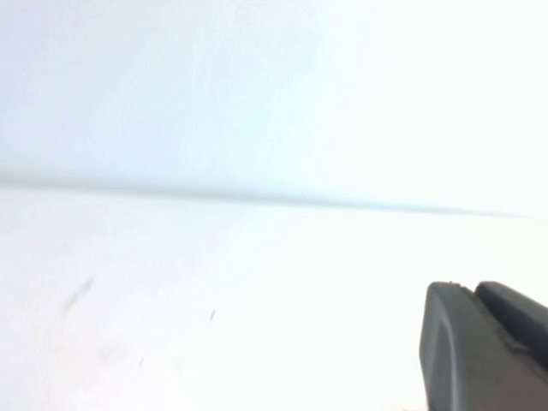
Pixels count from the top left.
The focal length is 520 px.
[request] the camera and the pale wall at (257, 86) more than 50 centimetres apart? Yes or no?
[reply] yes
[request] How far does the camera sit from the surface at (228, 38)? Answer in cm.
[reply] 64.4 centimetres
[request] distance camera the surface at (267, 99)
Answer in cm.
[reply] 69.0 centimetres
[request] For this image, determine the depth of the surface at (292, 360). Answer in cm.
[reply] 45.5 centimetres
[request] Find the distance between the surface at (128, 86) and the camera. Answer in cm.
[reply] 67.8 centimetres
[request] The surface at (146, 221): more than 54 centimetres from the lens or not? Yes or no?
[reply] yes
